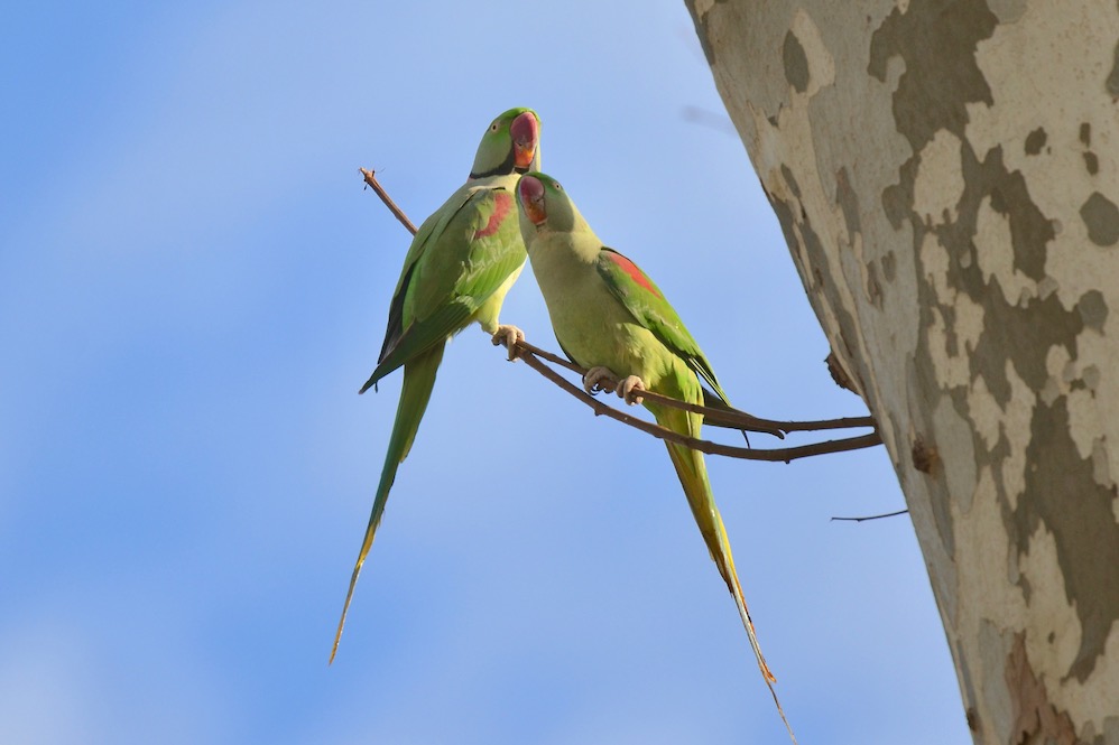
Can you tell how far the collarless parrot seen at column 629, row 347 is from the camera? Round it. Spell it out.
One hundred fifty-four centimetres.
How wide is the collarless parrot seen at column 629, row 347, for grasping purposes? Round it. Spell it out.
Eleven centimetres.
I'd like the real length of the collarless parrot seen at column 629, row 347, please. Round it. Spell it out.
Fifty-nine centimetres.
